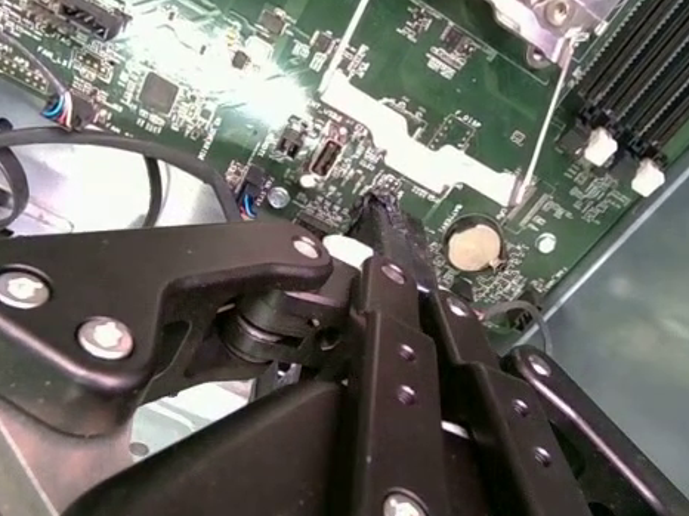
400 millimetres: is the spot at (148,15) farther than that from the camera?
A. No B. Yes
A.

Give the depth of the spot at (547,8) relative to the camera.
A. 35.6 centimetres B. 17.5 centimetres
B.

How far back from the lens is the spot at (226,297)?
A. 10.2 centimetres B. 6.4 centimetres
A.

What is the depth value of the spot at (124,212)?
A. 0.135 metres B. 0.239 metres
B.

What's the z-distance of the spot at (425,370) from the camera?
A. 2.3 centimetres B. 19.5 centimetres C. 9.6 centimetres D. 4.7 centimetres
C.

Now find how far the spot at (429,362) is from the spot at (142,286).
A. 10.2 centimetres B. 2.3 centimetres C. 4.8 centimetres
C.

